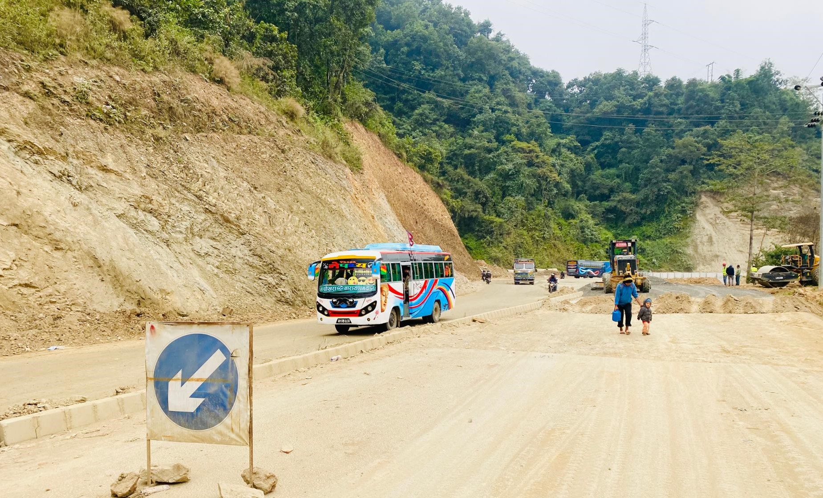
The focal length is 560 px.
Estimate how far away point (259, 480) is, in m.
4.980
